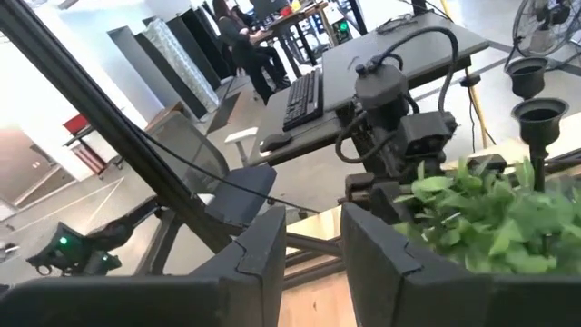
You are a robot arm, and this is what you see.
In this gripper-camera shot, is the plant @ (493,222) positioned more than 0.1 metres from the fingertips, measured point to point? Return a boolean.
=> True
How should the gripper move laterally to back off from the black holder @ (537,113): to the right or to the left?
=> Left
Up or down in the image: which way must the plant @ (493,222) move to reach the black holder @ (537,113)?
=> Up
